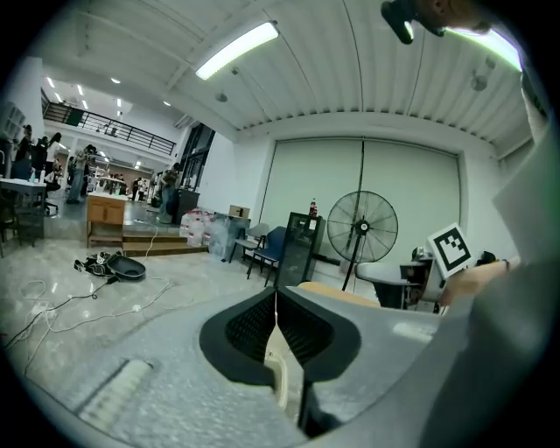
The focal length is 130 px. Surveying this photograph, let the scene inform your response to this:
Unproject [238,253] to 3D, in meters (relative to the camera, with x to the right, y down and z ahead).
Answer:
(-0.729, 0.597, 2.448)

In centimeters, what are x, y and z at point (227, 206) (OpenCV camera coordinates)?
(-112.4, -35.7, 295.2)

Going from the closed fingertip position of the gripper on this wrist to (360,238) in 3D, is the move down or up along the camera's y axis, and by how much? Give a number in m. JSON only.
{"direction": "down", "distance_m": 0.127}

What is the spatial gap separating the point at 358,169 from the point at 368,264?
227.3 cm

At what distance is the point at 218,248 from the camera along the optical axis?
2.250m

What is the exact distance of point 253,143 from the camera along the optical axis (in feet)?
9.061

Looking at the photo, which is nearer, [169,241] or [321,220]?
[321,220]

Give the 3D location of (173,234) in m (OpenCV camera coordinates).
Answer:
(-1.967, 0.244, 2.159)

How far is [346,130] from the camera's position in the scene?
181.2 centimetres

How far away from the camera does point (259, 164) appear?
261.0 centimetres

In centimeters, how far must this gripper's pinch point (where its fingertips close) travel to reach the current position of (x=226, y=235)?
222.5

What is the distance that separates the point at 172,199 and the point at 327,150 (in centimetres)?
338.4

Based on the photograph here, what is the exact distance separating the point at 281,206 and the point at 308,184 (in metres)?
0.669

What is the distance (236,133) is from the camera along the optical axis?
294.5 cm

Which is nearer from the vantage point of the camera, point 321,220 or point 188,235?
point 321,220

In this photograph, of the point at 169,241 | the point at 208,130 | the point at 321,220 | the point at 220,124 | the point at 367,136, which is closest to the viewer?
the point at 321,220

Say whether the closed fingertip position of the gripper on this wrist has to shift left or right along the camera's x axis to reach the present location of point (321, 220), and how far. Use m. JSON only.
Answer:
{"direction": "right", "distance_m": 0.505}

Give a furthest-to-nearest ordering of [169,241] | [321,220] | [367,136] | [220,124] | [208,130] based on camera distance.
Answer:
[208,130] > [220,124] > [169,241] > [367,136] > [321,220]

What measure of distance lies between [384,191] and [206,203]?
13.209ft

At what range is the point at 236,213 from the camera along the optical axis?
263.1 cm

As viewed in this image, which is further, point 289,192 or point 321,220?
point 289,192

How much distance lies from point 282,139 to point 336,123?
1198mm

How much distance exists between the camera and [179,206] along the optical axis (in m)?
2.664

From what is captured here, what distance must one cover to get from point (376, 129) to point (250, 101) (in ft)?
7.225

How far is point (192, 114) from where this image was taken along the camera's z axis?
193.4 cm

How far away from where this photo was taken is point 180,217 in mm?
2717

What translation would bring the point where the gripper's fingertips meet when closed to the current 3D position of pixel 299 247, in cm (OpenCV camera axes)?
(26.4, 23.9, 140.5)
